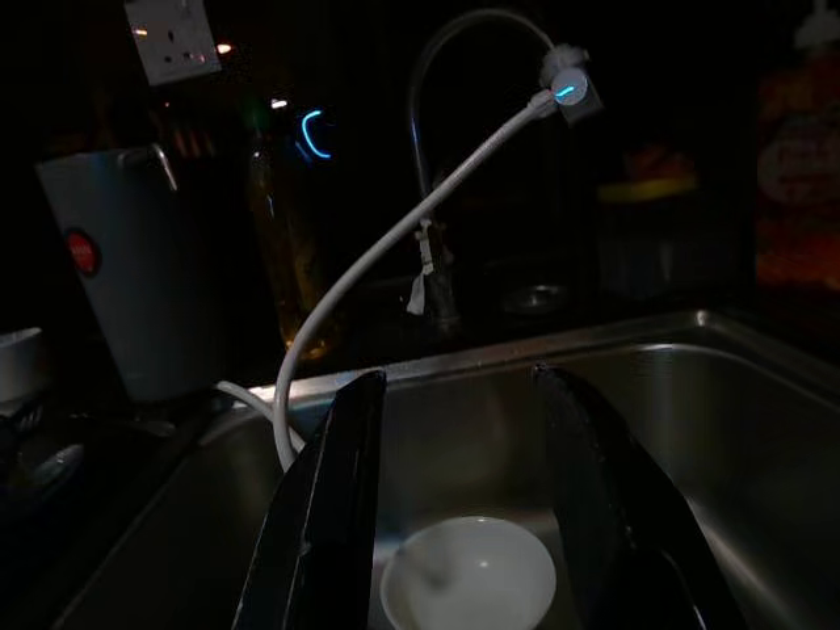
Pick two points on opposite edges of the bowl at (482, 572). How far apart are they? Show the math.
Actual size ≈ 15.9 cm
Opposite edges: (383, 572), (554, 572)
Apparent size = 554 - 383 = 171 px
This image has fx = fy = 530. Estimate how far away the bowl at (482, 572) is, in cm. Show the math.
Distance from the camera = focal length * actual size / apparent size = 530 * 15.9 / 171 = 49.3 cm
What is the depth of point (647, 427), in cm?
52.0
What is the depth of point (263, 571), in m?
0.06
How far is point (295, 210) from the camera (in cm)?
54.6
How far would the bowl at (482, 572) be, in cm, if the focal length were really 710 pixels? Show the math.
Distance from the camera = focal length * actual size / apparent size = 710 * 15.9 / 171 = 66.0 cm
